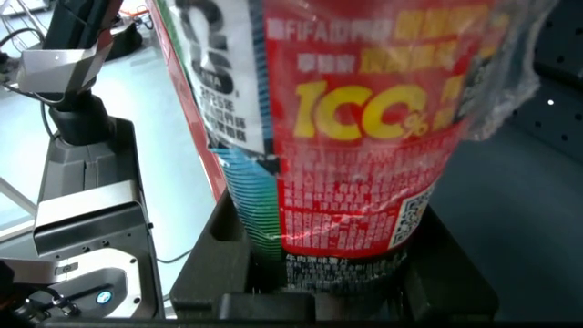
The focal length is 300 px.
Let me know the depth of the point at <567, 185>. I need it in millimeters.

Roughly 264 mm

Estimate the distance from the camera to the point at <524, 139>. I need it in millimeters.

Roughly 304 mm

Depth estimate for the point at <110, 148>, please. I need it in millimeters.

Roughly 555 mm

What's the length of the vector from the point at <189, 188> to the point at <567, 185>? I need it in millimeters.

Roughly 1473 mm

